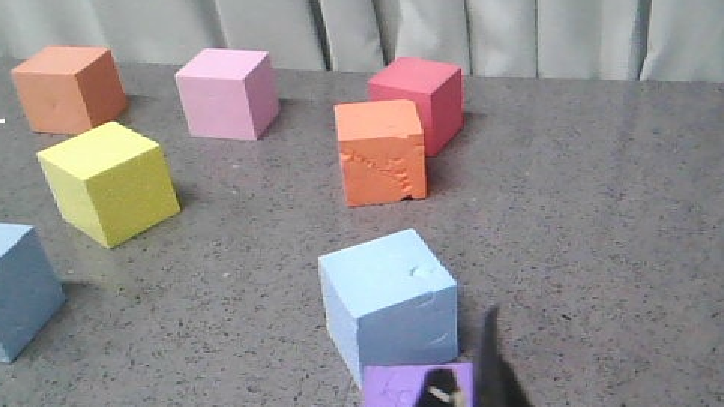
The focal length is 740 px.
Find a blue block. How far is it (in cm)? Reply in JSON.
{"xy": [21, 293], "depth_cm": 45.2}
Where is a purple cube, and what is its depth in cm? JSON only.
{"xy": [392, 386], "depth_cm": 34.8}
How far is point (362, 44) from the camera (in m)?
0.764
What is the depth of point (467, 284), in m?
0.499
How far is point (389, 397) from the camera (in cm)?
34.3
